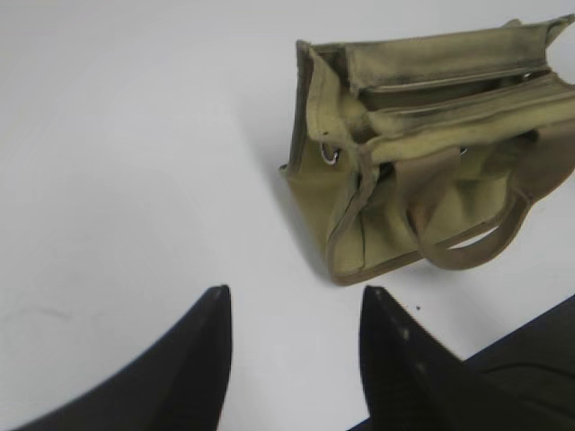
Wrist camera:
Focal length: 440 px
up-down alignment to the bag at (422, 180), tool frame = down 0.8 in
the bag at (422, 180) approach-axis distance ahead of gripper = 7.7 in
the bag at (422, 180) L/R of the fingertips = right
